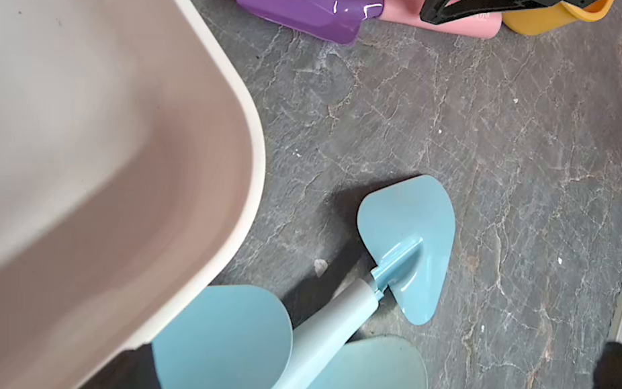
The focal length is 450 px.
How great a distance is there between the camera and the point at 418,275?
255 millimetres

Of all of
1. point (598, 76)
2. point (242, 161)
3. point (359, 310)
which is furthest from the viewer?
point (598, 76)

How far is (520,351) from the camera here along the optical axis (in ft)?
1.055

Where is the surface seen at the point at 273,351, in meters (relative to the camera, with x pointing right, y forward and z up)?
(-0.014, 0.210, -0.060)

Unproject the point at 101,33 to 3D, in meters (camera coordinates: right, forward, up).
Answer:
(-0.095, 0.213, 0.070)

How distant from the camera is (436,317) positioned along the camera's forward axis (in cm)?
29.2

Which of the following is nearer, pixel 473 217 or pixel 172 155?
pixel 172 155

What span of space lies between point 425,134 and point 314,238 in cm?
10.8

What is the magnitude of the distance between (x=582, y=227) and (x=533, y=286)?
0.276 feet

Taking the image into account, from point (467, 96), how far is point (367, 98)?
0.094 meters

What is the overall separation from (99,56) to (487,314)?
10.75 inches

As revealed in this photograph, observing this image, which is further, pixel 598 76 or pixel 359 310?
pixel 598 76

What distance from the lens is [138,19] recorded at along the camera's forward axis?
0.193 meters

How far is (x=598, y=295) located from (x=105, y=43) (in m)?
0.397

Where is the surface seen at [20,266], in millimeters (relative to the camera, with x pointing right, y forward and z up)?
(-111, 201, -24)

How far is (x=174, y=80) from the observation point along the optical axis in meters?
0.200

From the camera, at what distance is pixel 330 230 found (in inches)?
10.40

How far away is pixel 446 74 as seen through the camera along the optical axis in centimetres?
32.0

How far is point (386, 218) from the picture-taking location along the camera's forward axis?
255 millimetres

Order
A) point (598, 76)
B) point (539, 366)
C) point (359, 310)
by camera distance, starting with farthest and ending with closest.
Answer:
point (598, 76) > point (539, 366) > point (359, 310)

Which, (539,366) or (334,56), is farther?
(539,366)

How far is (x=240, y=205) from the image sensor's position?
176mm
